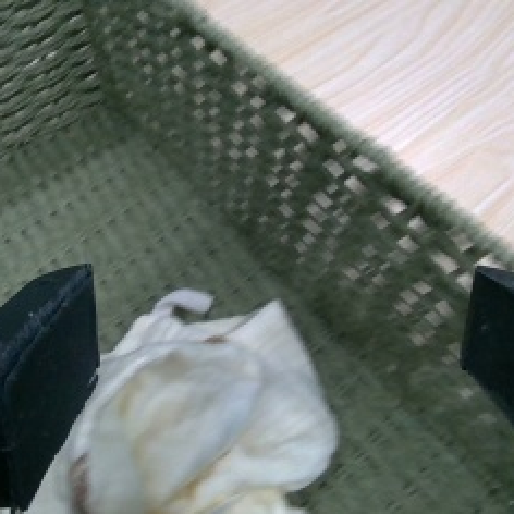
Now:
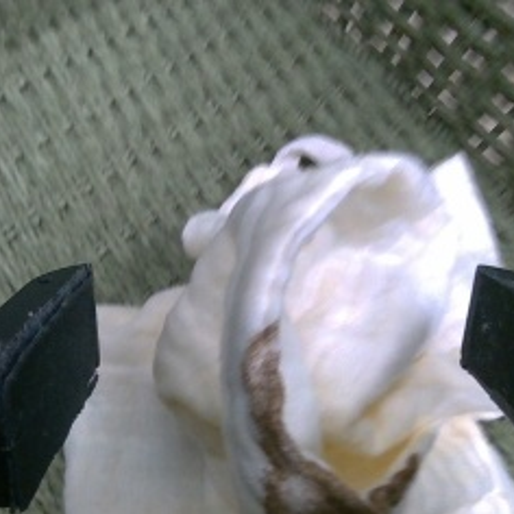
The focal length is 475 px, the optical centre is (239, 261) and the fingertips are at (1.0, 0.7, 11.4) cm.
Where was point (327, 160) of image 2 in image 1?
[191, 307]
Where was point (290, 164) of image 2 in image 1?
[165, 312]
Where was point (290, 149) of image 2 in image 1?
[164, 301]
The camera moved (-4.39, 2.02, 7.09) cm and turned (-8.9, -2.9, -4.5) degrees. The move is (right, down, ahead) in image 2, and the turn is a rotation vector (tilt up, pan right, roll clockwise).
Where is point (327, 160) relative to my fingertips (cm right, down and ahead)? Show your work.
Match in image 1: (191, 307)
Lens distortion: small
Corrected for the turn = (191, 307) rotated by (8.9, 2.9, 4.5) degrees = (215, 230)
Shift in x = 215 - 327 = -112 px
Pixels from centre = 215 - 239 = -24 px
Depth = (focal length * move right - pixels from centre * move ahead) / shift = (475 * (-4.39) - (-24) * 7.09) / (-112) = (-2085.25 - (-170.16)) / (-112) = -1915.09 / (-112) = 17.1 cm
Right of the camera = (x - centre x) * depth / focal length = (327 - 239) * 17.1 / 475 = 3.2 cm
Down from the camera = (y - centre y) * depth / focal length = (160 - 261) * 17.1 / 475 = -3.6 cm
Offset = (right, down, depth) - fingertips = (3.2, -3.6, 17.1) - (1.0, 0.7, 11.4) = (2.2, -4.3, 5.7) cm
Would closing now pinch that exact spot? no
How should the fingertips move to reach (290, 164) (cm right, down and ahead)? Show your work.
Match in image 1: (165, 312)
Lens distortion: small
Corrected for the turn = (165, 312) rotated by (8.9, 2.9, 4.5) degrees = (189, 233)
Shift in x = 189 - 290 = -101 px
Pixels from centre = 189 - 239 = -50 px
Depth = (focal length * move right - pixels from centre * move ahead) / shift = (475 * (-4.39) - (-50) * 7.09) / (-101) = (-2085.25 - (-354.5)) / (-101) = -1730.75 / (-101) = 17.1 cm
Right of the camera = (x - centre x) * depth / focal length = (290 - 239) * 17.1 / 475 = 1.8 cm
Down from the camera = (y - centre y) * depth / focal length = (164 - 261) * 17.1 / 475 = -3.5 cm
Offset = (right, down, depth) - fingertips = (1.8, -3.5, 17.1) - (1.0, 0.7, 11.4) = (0.8, -4.2, 5.7) cm
Would closing now pinch that exact spot? no
